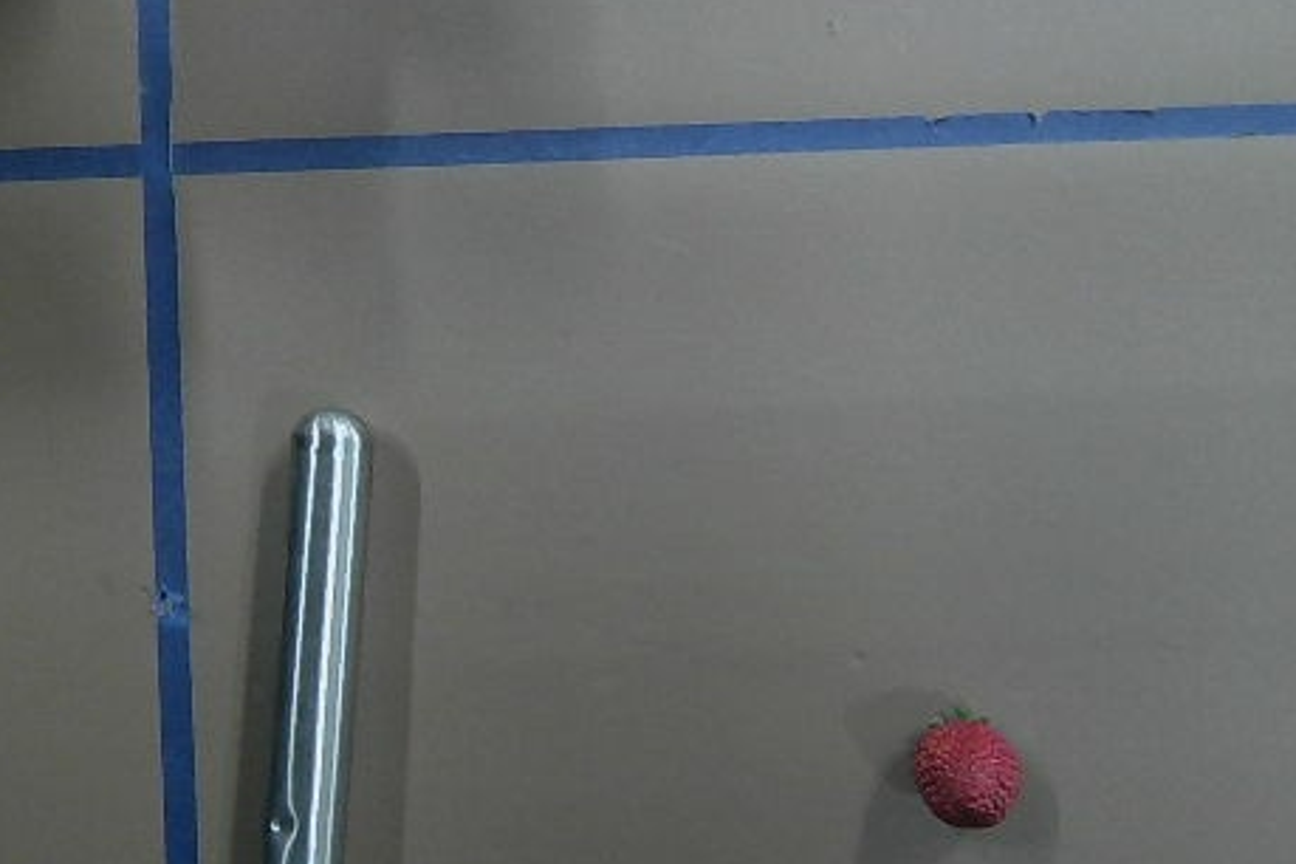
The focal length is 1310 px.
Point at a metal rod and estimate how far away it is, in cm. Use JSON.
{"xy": [309, 794], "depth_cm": 37.3}
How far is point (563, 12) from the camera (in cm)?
39.7
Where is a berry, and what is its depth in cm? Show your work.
Location: (967, 766)
Opposite edges: (926, 731), (1007, 813)
Size in the image = √((1007 − 926)² + (813 − 731)²) = 115 px
True size ≈ 3.1 cm
Depth = focal length × true size ÷ size in the image = 1310 × 3.1 ÷ 115 = 35.3 cm
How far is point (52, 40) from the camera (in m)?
0.395
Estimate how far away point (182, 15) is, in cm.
39.6
